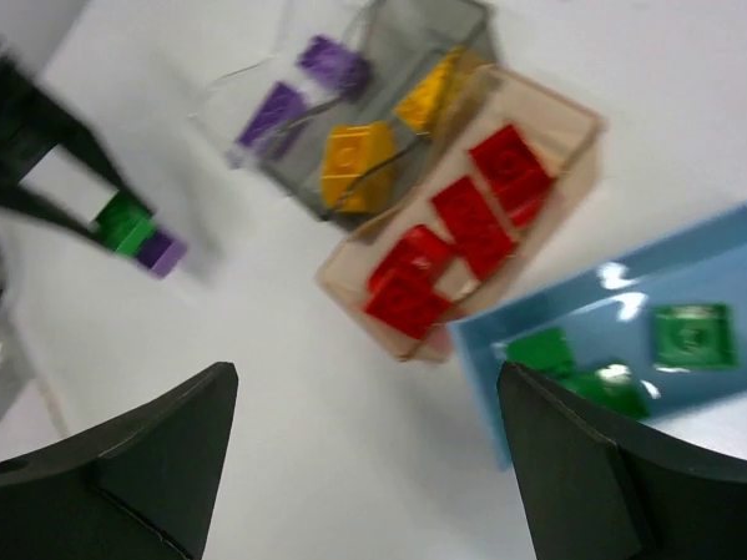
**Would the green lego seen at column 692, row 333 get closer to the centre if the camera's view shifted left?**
no

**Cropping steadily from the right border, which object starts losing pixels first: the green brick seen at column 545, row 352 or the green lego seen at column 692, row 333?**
the green lego

